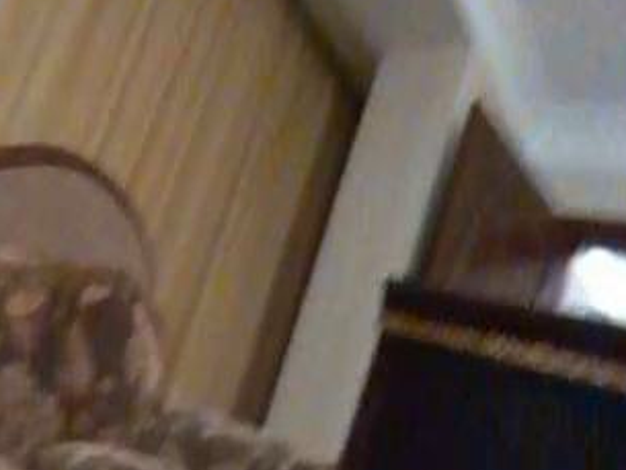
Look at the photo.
How much larger is the depth of point (x=374, y=214) than that of point (x=27, y=105) in meters? ~0.67 metres
which one is more distant point (x=616, y=249) or point (x=148, y=5) point (x=616, y=249)
What's the camera's distance to point (x=384, y=17) in meters? ~3.26 metres
What's the z-distance of point (x=462, y=29) from the camera in meters? ~3.12 metres
